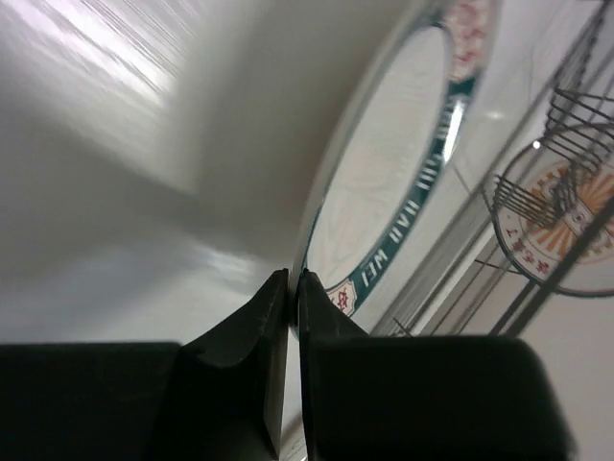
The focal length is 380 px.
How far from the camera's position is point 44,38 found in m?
0.068

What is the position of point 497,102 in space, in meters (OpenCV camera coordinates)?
(0.143, -0.099, 0.286)

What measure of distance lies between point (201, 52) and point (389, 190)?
0.135 m

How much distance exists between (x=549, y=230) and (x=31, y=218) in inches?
19.58

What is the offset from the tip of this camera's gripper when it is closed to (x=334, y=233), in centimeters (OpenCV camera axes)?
(1.8, -1.7, 3.5)

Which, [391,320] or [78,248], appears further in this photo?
[391,320]

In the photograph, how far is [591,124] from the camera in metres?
0.428

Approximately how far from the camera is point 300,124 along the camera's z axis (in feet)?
0.436

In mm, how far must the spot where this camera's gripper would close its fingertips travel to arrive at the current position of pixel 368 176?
66

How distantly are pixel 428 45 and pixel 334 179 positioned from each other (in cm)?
6.9

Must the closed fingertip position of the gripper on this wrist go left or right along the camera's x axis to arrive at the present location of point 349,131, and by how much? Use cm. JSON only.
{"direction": "right", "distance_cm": 2.2}

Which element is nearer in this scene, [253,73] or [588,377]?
[253,73]

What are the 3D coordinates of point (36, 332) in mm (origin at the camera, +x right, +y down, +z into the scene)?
(-76, 28, 103)

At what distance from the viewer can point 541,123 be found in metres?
0.429

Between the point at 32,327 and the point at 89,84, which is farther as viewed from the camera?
the point at 32,327

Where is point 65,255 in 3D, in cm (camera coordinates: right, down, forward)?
(-6.3, 0.6, 9.6)

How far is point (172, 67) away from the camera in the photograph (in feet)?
0.288

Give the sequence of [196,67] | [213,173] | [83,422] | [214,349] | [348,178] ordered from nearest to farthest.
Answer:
[83,422]
[214,349]
[196,67]
[213,173]
[348,178]

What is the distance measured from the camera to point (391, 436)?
1.12 inches

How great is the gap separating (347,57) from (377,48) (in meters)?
0.017

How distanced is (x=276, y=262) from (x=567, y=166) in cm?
41.1

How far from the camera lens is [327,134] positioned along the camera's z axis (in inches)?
5.87

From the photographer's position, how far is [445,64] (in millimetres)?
178

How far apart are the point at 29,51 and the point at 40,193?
0.030 m

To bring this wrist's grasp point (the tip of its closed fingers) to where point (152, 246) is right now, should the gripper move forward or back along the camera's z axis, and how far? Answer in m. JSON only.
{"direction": "back", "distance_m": 0.034}

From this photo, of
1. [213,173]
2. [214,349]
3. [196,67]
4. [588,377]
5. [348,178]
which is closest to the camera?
[214,349]

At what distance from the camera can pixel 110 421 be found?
29mm
